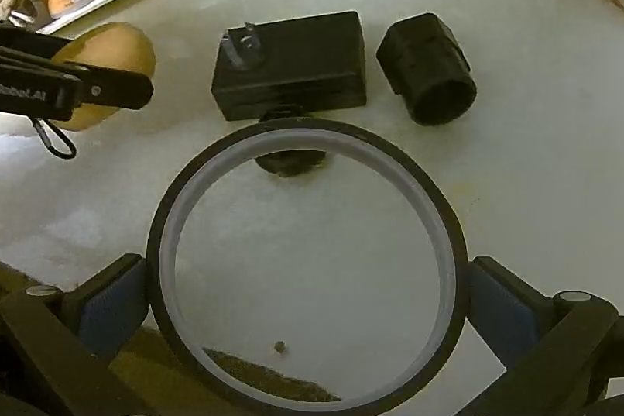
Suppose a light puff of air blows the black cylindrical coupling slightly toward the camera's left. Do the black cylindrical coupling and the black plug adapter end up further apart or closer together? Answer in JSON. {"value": "closer together"}
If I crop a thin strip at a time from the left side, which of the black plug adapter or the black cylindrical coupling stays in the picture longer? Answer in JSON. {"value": "the black cylindrical coupling"}
